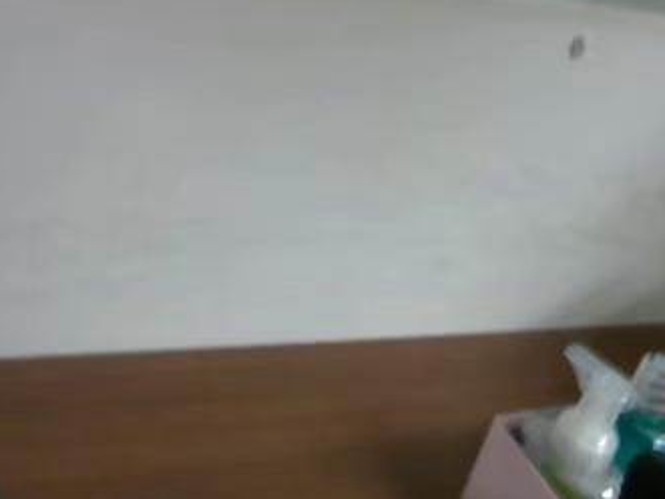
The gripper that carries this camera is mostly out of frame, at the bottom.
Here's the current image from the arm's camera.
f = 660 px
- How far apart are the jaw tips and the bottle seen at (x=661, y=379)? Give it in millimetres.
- ~418 mm
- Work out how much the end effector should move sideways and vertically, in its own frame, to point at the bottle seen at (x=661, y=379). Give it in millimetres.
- right 233 mm, down 194 mm
